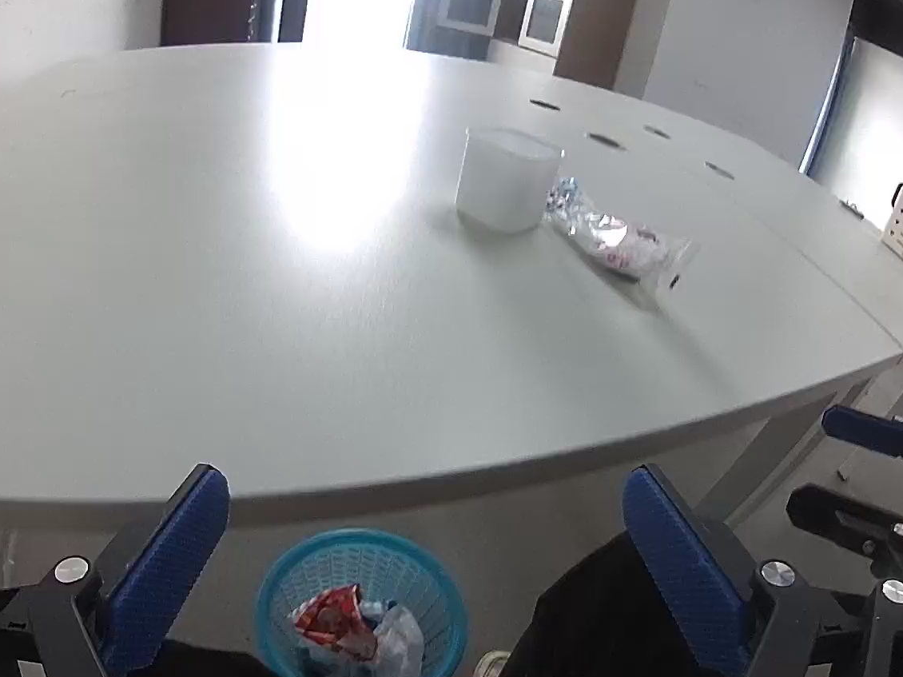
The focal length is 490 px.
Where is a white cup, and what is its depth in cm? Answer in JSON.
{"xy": [508, 169], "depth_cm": 30.4}
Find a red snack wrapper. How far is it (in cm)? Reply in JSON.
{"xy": [331, 619], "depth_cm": 59.3}
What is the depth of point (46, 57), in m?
0.796
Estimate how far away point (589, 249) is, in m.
0.318
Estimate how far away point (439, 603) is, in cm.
60.9
